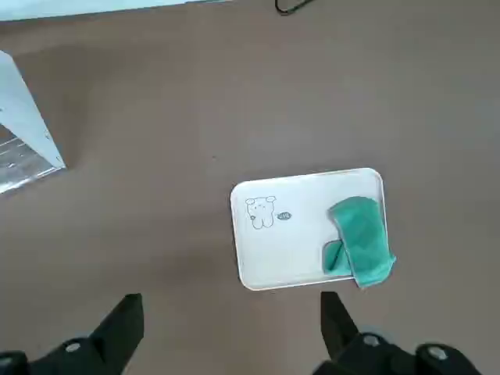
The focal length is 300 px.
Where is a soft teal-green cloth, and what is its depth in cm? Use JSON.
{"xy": [362, 251], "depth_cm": 58.6}
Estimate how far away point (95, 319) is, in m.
0.606
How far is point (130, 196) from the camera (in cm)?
60.0
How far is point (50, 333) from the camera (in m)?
0.604
